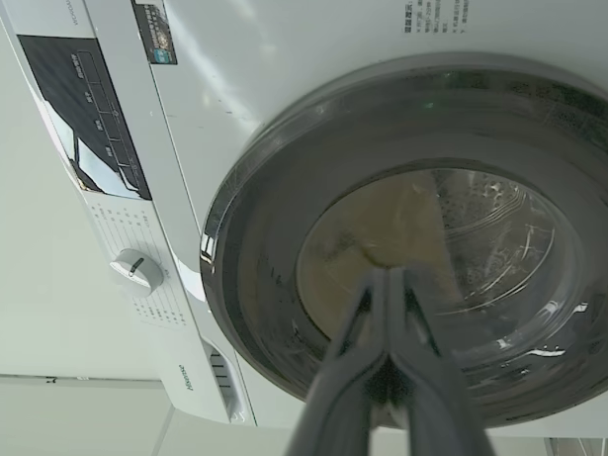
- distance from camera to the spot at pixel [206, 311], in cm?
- 59.8 cm
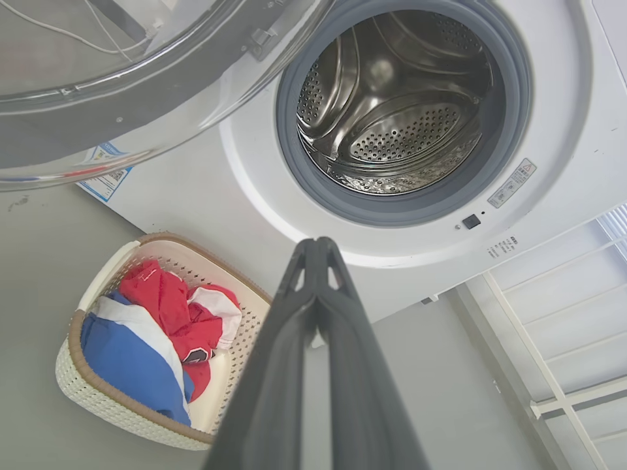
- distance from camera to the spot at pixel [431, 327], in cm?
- 141.4 cm
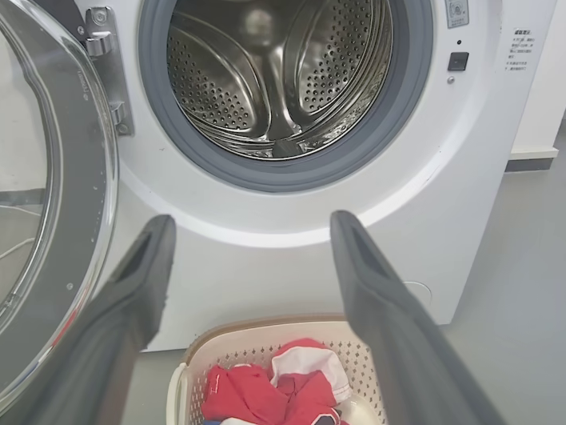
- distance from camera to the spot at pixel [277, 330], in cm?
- 56.8 cm
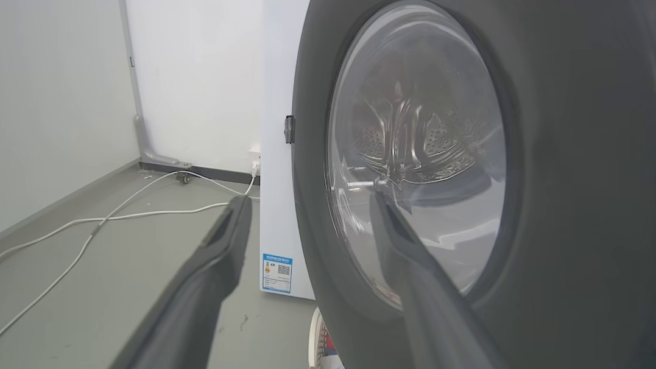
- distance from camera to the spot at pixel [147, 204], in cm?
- 107.1 cm
